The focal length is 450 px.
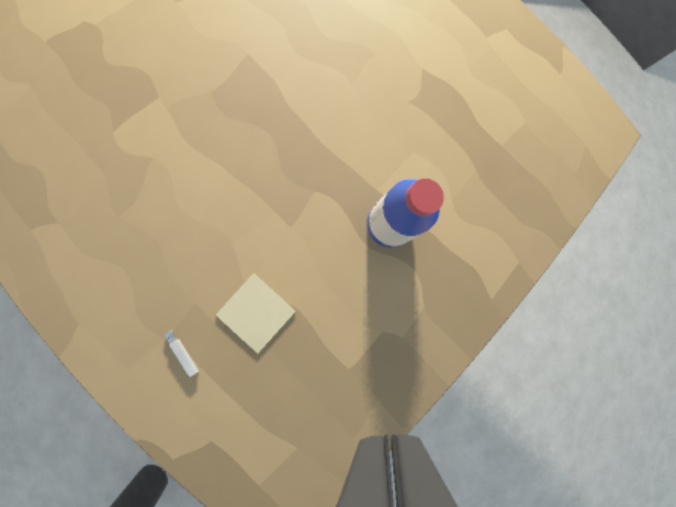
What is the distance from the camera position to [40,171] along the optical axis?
0.440 m

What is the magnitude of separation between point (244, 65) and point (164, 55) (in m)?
0.100

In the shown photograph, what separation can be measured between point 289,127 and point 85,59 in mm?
276

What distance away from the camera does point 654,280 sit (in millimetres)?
1450

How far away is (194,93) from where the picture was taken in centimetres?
47.9

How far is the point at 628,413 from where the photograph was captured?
1.360m

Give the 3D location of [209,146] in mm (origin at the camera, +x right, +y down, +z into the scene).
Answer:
(-140, -118, 473)

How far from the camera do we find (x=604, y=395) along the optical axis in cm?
135.2

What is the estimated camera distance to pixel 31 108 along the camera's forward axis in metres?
0.447

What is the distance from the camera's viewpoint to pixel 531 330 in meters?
1.338

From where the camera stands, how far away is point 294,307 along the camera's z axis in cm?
46.3

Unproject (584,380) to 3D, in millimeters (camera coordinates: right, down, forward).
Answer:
(843, 422, 1346)
